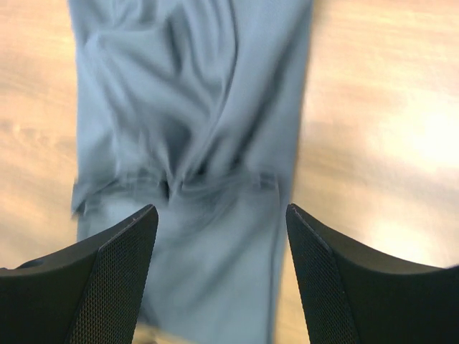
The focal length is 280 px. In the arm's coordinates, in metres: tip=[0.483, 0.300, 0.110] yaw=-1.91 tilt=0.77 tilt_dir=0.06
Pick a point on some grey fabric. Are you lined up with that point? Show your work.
Grey fabric: at (190, 84)
Going straight down, the gripper lands at: (263, 179)
Offset right in the picture ≈ -0.063 m
Offset up in the picture ≈ 0.080 m
Picture right, in the arm's axes = (cos(yaw), sin(yaw)) = (cos(-1.91), sin(-1.91)) = (-0.333, -0.943)
Picture up, in the arm's axes = (-sin(yaw), cos(yaw)) = (0.943, -0.333)
Move = offset right × picture right + offset up × picture up = -0.063 × (-0.333, -0.943) + 0.080 × (0.943, -0.333) = (0.096, 0.033) m
New position = tip + move = (0.483, 0.300) + (0.096, 0.033) = (0.579, 0.333) m
Distance to move = √(0.096² + 0.033²) = 0.102 m
Lined up (within 0.02 m)? 0.102 ≥ 0.02, so no
